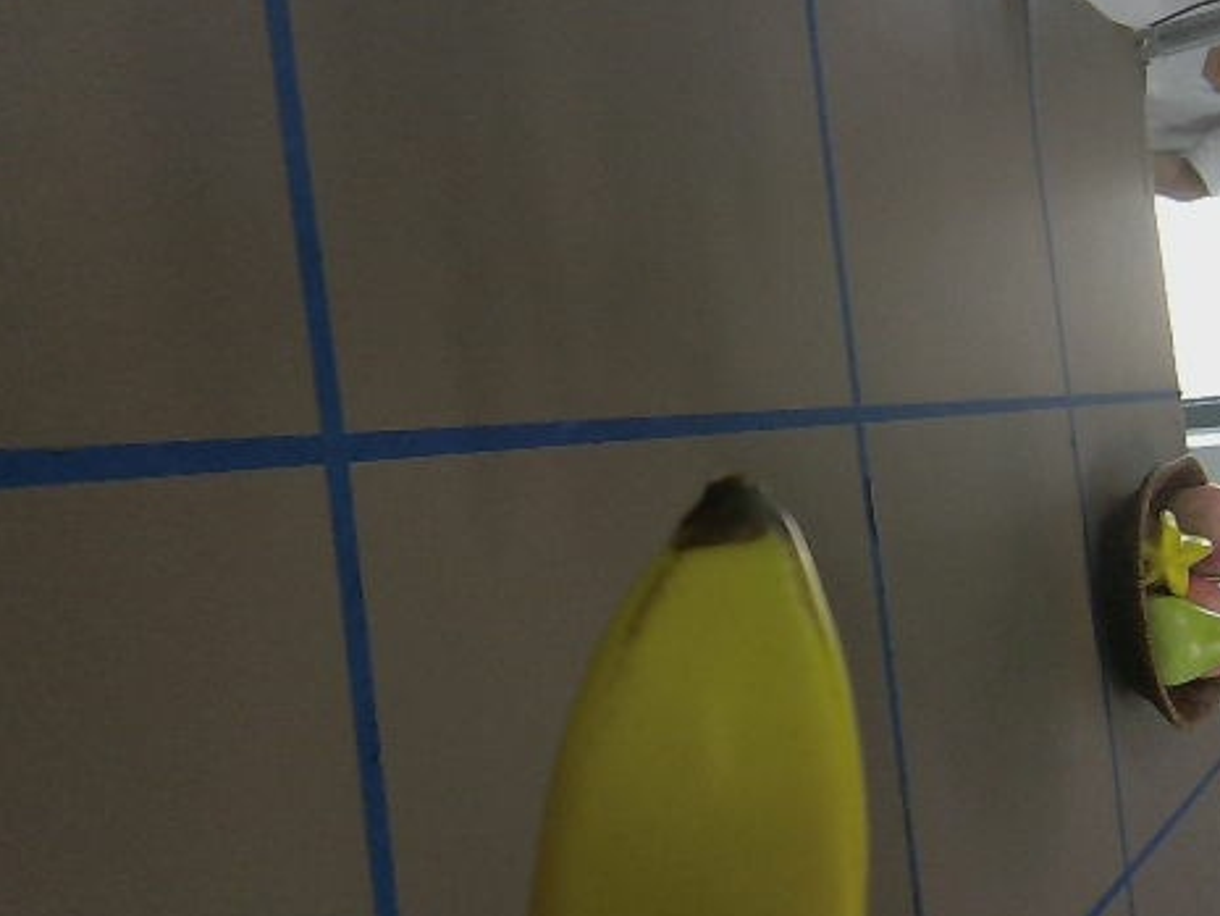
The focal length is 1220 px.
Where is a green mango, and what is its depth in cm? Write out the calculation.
Pixel: (1192, 641)
Edges: (1196, 607), (1196, 678)
Size in the image = 678 - 607 = 71 px
True size: about 6.1 cm
Depth = focal length * true size / size in the image = 1220 * 6.1 / 71 = 104.8 cm
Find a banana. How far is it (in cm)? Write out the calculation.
Pixel: (704, 851)
Edges: (557, 769), (861, 769)
Size in the image = 861 - 557 = 304 px
True size: about 3.1 cm
Depth = focal length * true size / size in the image = 1220 * 3.1 / 304 = 12.4 cm
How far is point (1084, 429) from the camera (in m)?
1.050
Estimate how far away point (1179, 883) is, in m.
1.135
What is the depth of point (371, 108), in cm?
43.2
